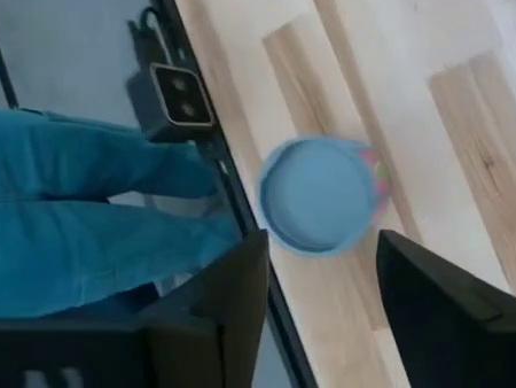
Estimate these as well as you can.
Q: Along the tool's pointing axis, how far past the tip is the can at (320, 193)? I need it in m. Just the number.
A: 0.091
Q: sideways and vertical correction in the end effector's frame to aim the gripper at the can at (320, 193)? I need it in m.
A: right 0.005 / down 0.020
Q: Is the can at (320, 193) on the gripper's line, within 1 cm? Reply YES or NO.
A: NO
